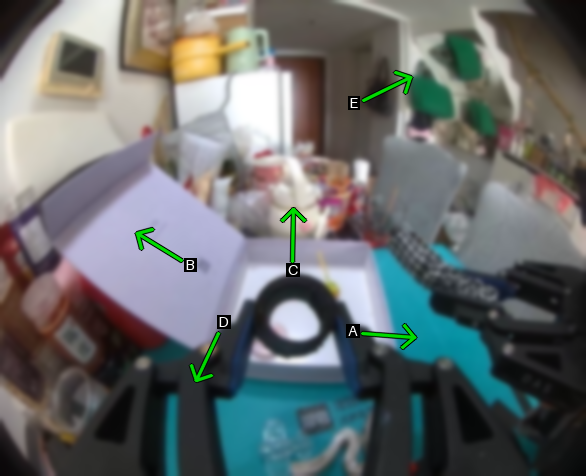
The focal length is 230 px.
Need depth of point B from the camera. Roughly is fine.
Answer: approx. 9 inches
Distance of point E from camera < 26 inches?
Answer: no
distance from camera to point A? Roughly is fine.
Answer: approx. 11 inches
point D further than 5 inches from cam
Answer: no
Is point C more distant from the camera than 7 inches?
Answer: yes
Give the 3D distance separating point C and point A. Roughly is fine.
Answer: approx. 11 inches
